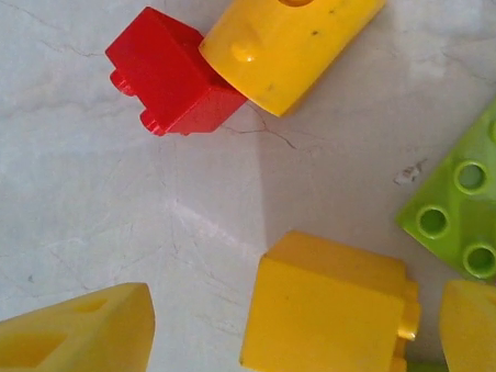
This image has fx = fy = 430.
**Question:** how far do the fingers have to go forward to get to the loose yellow brick
(Unit: cm) Roughly is fine. Just the number.
**Answer:** 1

**Question:** Tell me if the tool tip is pointed at the loose yellow brick with no more than 1 cm of miss. Reply YES or NO.
**Answer:** NO

